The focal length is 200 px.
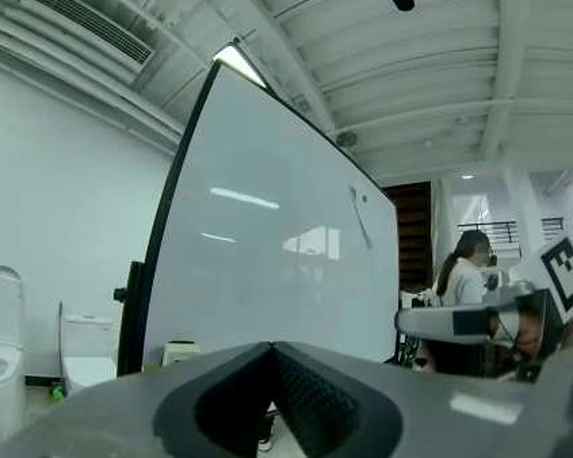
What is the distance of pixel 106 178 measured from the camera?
1.432 m

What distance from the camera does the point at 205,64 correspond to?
121.0 cm

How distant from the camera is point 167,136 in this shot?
1.667 metres

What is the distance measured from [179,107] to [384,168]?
252.9 cm

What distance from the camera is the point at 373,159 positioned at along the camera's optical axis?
2.510 m

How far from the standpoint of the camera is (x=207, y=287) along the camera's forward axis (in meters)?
0.351

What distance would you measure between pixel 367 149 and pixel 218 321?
2.571 meters

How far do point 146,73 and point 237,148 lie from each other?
6.393 ft

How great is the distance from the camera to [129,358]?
226 millimetres

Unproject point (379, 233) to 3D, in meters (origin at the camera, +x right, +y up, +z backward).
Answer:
(0.448, -0.021, -0.950)

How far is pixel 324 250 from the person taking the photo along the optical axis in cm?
61.7

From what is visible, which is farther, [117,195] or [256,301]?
[117,195]

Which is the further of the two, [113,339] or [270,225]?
[113,339]

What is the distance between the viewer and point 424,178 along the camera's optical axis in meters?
2.376

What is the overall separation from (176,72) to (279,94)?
96.1 centimetres

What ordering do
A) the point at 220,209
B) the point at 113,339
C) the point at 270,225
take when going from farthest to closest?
the point at 113,339
the point at 270,225
the point at 220,209

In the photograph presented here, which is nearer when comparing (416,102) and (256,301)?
(256,301)

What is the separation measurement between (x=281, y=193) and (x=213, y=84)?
327 millimetres

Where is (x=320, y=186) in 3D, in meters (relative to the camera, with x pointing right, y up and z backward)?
(0.110, 0.138, -0.655)

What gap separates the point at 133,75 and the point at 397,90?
7.338ft

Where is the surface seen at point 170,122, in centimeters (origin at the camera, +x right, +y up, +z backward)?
(-103.8, 99.0, -156.9)

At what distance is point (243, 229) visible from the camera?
1.396 ft

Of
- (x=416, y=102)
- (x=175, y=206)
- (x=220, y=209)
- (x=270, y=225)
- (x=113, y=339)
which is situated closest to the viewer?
(x=175, y=206)
